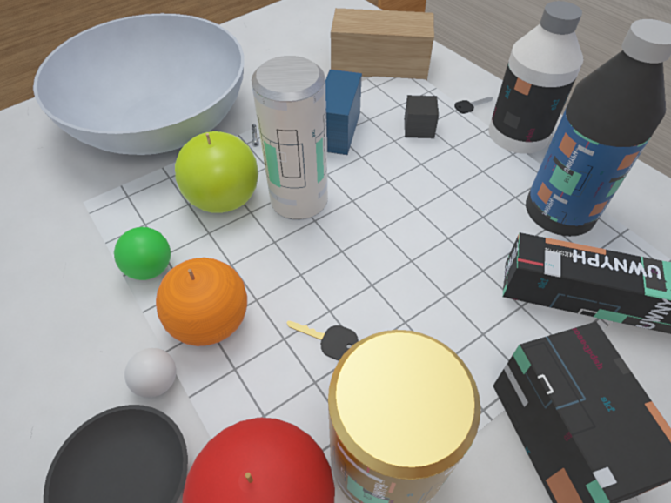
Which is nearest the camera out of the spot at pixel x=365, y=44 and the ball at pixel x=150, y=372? The ball at pixel x=150, y=372 is in front.
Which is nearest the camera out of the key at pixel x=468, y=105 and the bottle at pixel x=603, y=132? The bottle is in front.
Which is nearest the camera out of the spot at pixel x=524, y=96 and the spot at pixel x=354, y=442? The spot at pixel x=354, y=442 is in front.
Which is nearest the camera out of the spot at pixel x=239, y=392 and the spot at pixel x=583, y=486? The spot at pixel x=583, y=486 is in front.
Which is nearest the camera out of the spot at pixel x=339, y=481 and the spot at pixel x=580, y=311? The spot at pixel x=339, y=481 is in front.
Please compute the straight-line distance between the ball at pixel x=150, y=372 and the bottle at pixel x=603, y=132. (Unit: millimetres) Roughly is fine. My estimate is 352 millimeters.
